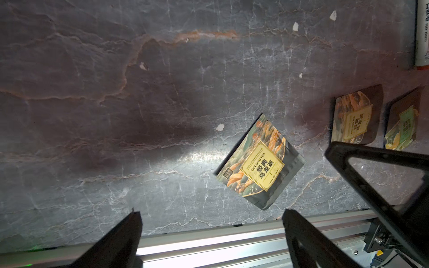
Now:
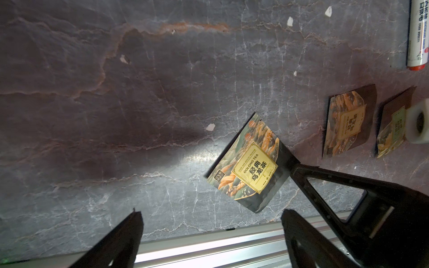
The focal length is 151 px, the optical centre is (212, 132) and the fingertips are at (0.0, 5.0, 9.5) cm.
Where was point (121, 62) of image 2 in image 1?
[140, 69]
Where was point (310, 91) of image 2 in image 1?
[315, 92]
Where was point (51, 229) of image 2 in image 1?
[77, 219]
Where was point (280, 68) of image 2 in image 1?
[286, 71]
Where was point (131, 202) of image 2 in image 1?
[147, 196]
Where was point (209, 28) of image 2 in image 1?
[219, 35]
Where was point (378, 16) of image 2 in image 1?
[383, 17]
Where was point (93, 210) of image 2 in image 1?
[113, 204]
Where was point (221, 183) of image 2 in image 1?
[230, 181]
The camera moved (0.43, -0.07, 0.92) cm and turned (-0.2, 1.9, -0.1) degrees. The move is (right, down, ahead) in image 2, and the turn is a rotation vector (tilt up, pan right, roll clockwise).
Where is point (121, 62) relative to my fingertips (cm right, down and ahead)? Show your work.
Match in image 1: (140, 69)
Lens distortion: small
Without the rotation = (140, 69) rotated by (0.2, -1.9, 0.1) degrees = (134, 67)
Disparity in x = 134 - 121 = 13 px
Pixels from centre = 134 - 212 = -78 px
Depth = (focal length * move right - pixels from centre * move ahead) / disparity = (151 * 0.43 - (-78) * 0.92) / 13 = (64.93 - (-71.76)) / 13 = 136.69 / 13 = 10.5 cm
Right of the camera: about -6.4 cm
Down from the camera: about -4.6 cm
From the fingertips = (right, down, depth) - fingertips = (-6.4, -4.6, 10.5) - (0.0, 5.0, 9.5) = (-6.4, -9.6, 1.0) cm
Between the fingers? no
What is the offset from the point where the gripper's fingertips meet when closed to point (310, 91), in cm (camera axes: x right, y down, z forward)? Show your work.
Match in image 1: (315, 92)
Lens distortion: small
Without the rotation = (315, 92) rotated by (0.2, -1.9, 0.1) degrees = (308, 92)
Disparity in x = 308 - 310 = -2 px, too small to triangulate
Depth by eye: about 16.6 cm
Right of the camera: about 10.7 cm
Down from the camera: about -4.3 cm
From the fingertips = (right, down, depth) - fingertips = (10.7, -4.3, 16.6) - (0.0, 5.0, 9.5) = (10.7, -9.3, 7.1) cm
Between the fingers? no
